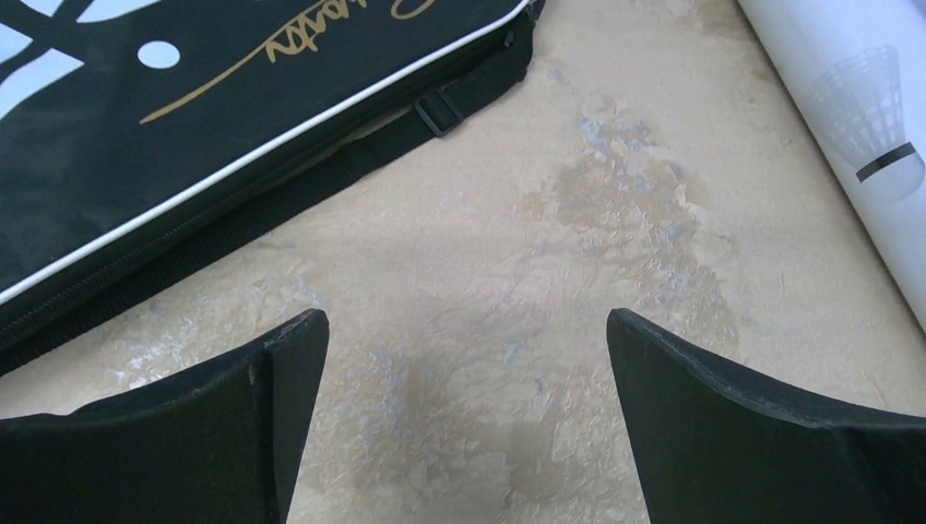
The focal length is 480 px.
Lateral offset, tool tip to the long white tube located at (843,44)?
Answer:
In the left-right direction, the long white tube located at (843,44) is displaced from the claw by 0.21 metres to the right.
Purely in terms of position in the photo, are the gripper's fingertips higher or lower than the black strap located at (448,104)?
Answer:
The gripper's fingertips are lower in the photo.
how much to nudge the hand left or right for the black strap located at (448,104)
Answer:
Seen from the wrist camera, the black strap located at (448,104) is offset from the fingertips by 0.01 metres to the left.
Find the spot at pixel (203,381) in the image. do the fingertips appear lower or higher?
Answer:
The fingertips are higher in the image.
